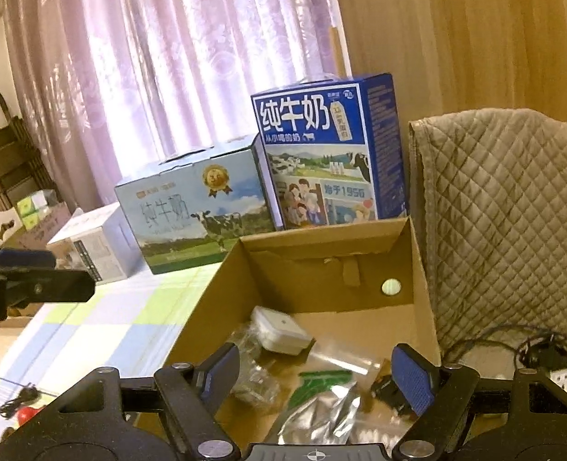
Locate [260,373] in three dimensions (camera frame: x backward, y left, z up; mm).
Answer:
(-347, 27, -152)

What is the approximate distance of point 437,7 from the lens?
469 millimetres

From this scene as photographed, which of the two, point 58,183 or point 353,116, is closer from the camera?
point 353,116

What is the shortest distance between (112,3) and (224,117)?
0.871 meters

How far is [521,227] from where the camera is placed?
55.7cm

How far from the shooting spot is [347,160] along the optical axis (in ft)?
1.647

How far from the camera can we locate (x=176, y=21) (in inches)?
51.13

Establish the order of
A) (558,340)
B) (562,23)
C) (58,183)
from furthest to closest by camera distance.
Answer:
(58,183) > (558,340) > (562,23)

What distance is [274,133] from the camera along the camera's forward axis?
0.578m

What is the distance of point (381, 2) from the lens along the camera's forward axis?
489 millimetres

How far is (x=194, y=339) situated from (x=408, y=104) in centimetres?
52.0

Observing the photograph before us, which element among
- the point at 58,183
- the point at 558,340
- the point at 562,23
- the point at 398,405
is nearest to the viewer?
the point at 398,405

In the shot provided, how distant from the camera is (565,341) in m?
0.573

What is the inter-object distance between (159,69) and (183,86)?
5.87 inches

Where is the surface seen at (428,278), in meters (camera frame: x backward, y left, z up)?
(-0.628, -0.284, -0.090)

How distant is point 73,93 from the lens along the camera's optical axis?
1.510 m

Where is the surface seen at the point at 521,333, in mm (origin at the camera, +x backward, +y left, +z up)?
(-640, -554, -230)

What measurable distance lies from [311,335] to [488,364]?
0.501 m

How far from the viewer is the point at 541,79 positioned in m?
0.476

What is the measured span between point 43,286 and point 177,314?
0.412 m

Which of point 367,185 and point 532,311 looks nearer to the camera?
point 367,185

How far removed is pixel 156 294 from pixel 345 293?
371mm

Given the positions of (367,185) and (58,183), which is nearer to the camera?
(367,185)
